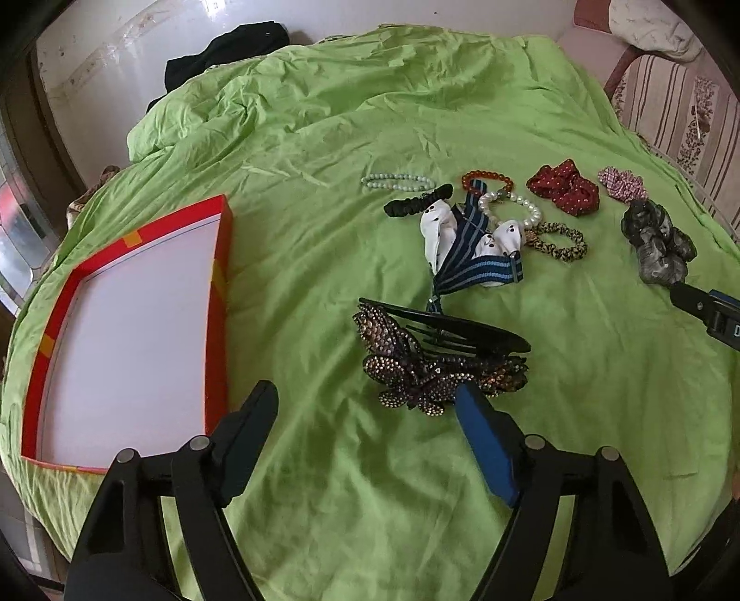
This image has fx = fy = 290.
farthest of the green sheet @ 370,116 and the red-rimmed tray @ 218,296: The green sheet.
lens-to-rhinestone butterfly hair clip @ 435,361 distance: 13 cm.
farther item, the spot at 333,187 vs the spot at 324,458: The spot at 333,187.
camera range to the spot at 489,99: 39 cm.
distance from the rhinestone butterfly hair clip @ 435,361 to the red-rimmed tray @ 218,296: 16 cm.
